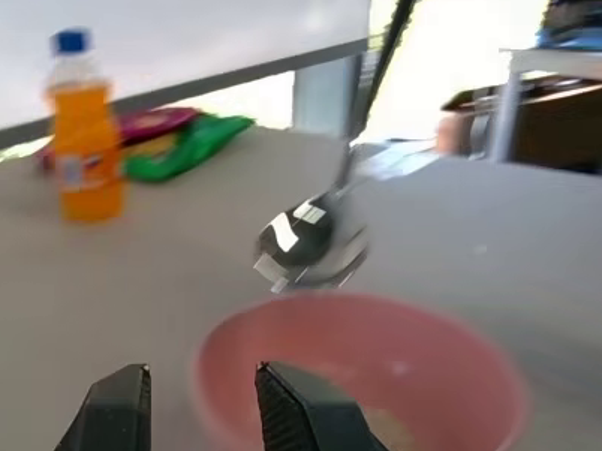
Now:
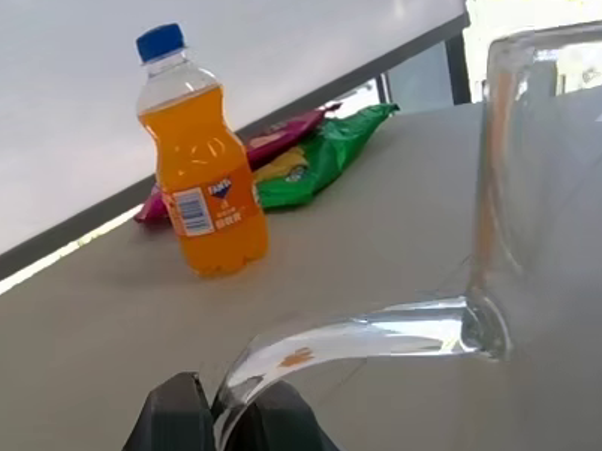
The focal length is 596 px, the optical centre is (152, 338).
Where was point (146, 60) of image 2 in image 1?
[58, 52]
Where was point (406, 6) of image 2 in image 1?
[323, 17]
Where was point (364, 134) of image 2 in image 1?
[224, 138]
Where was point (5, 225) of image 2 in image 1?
out of view
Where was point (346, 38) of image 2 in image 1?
[260, 34]
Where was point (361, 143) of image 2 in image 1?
[220, 144]
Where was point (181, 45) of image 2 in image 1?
[86, 49]
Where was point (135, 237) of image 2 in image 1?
[30, 172]
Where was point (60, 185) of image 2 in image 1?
out of view
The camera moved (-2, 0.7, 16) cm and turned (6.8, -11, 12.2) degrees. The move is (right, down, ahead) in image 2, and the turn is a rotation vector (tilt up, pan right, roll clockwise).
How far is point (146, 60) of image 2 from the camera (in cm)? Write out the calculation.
Same point in image 1: (58, 52)
Lens distortion: small
Corrected for the turn = (58, 52) rotated by (-6.8, 11, -12.2) degrees = (127, 151)
Disparity in y = 151 - 60 = 91 px
Pixels from centre = 151 - 338 = -187 px
Depth = (focal length * move down - pixels from centre * move ahead) / disparity = (596 * 0.7 - (-187) * 16) / 91 = (417.2 - (-2992)) / 91 = 3409.2 / 91 = 37.5 cm
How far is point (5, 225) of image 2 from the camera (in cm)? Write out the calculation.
Same point in image 1: out of view, so can't triangulate
Depth ≈ 72.5 cm
